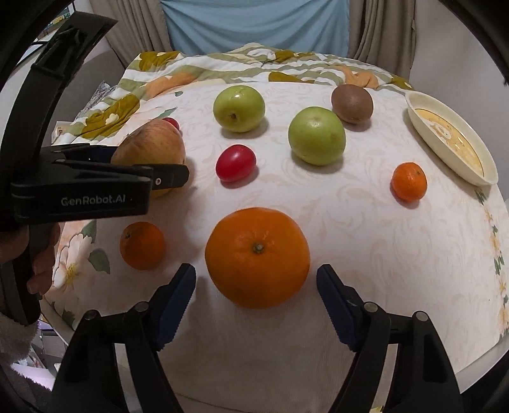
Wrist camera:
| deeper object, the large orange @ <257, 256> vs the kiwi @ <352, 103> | The kiwi |
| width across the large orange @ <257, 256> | 5.5cm |
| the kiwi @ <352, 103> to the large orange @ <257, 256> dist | 19.1cm |
